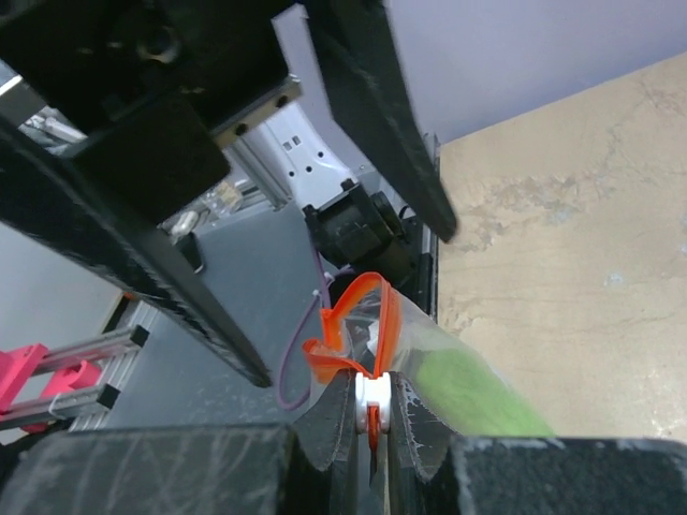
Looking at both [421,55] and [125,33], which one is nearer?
[125,33]

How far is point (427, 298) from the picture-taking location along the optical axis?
525mm

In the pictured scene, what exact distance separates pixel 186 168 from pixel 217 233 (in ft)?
2.58

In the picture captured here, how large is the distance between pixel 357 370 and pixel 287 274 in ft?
1.90

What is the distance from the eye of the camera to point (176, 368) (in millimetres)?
694

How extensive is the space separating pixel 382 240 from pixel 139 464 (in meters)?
0.47

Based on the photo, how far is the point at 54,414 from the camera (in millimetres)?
768

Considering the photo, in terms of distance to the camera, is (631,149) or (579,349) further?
(631,149)

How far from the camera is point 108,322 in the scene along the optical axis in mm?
2779

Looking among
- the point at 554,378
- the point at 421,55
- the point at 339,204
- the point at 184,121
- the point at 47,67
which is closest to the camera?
the point at 47,67

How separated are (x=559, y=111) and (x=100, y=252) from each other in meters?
0.65

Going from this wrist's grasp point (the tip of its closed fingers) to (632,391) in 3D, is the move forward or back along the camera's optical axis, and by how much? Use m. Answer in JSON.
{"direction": "forward", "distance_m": 0.202}

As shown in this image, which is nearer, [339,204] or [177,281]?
[177,281]

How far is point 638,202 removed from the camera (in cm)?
45.8

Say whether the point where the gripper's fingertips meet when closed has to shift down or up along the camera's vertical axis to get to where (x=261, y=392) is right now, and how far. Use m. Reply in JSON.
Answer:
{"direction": "down", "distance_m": 0.124}

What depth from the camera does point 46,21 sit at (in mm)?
125

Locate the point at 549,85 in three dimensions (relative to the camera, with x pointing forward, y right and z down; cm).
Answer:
(65.4, 29.9, -25.0)

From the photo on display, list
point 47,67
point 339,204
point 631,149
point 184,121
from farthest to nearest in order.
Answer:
point 631,149
point 339,204
point 184,121
point 47,67

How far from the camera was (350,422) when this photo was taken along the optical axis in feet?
0.31

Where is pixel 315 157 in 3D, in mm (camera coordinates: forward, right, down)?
(471, -27, -100)

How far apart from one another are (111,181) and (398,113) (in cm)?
9.3

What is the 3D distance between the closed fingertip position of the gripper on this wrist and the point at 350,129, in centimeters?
9.1

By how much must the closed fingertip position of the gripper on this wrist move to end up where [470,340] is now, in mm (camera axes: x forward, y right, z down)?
(317, 120, 47)

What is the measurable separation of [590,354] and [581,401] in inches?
1.77

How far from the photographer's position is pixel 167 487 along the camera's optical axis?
31 millimetres

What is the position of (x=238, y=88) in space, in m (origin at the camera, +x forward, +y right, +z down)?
(0.174, -0.038, -0.062)

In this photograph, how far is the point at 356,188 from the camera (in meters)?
0.47
